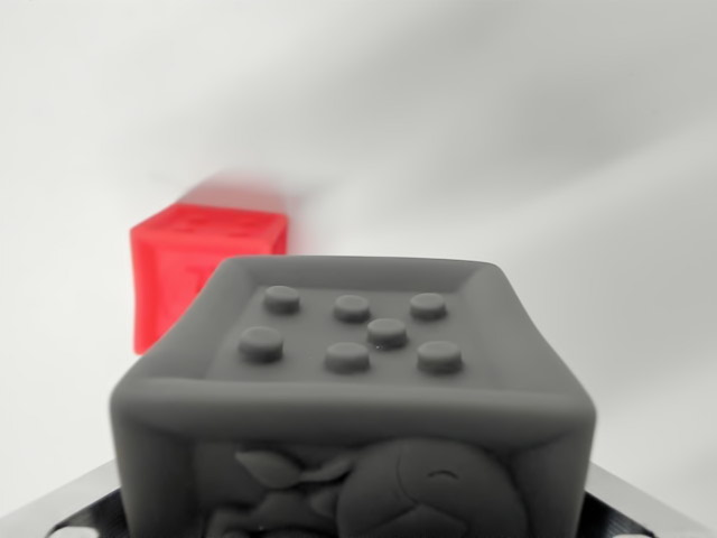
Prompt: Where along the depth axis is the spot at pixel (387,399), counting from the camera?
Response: About 7.0 centimetres.

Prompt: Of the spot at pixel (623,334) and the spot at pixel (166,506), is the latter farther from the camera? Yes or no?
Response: No.

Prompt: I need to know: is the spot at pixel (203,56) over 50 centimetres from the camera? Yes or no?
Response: No.

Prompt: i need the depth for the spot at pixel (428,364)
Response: About 7.6 centimetres.

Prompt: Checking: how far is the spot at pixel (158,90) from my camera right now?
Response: About 25.6 centimetres.

